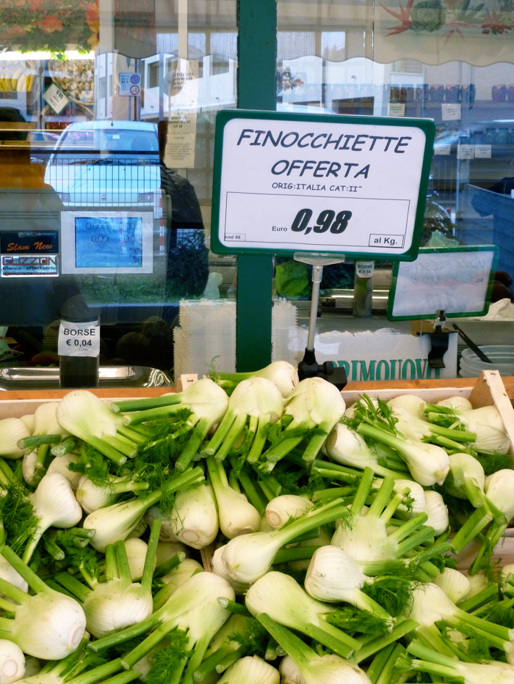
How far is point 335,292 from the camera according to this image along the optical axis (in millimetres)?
3156

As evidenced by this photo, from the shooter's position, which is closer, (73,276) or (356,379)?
(356,379)

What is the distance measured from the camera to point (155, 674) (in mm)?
892

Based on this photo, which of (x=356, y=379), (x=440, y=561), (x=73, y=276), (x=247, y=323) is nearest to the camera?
(x=440, y=561)

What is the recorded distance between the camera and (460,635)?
1.05 metres

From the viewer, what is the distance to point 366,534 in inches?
41.4

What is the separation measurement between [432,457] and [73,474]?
648 mm

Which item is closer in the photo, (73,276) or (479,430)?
(479,430)

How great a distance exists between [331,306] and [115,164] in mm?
1171

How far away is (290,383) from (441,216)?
2.72 metres

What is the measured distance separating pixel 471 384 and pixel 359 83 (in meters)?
2.33

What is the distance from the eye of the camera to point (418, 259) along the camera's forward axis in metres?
2.33

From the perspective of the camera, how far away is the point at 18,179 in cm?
300

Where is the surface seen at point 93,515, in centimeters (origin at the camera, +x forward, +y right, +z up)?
(110, -26, -28)

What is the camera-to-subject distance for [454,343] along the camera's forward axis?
7.34 ft

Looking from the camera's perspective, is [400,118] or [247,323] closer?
[400,118]

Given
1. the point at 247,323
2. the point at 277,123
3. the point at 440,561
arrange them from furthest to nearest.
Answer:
the point at 247,323 → the point at 277,123 → the point at 440,561

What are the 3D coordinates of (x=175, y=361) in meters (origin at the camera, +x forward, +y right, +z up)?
(2.10, -0.25, -0.06)

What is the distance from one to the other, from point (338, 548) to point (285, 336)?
1.05 meters

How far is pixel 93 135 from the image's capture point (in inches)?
120

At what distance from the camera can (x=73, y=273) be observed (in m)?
2.93

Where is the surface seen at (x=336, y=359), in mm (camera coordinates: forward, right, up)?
(2262, 266, -59)

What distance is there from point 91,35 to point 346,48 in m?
1.26
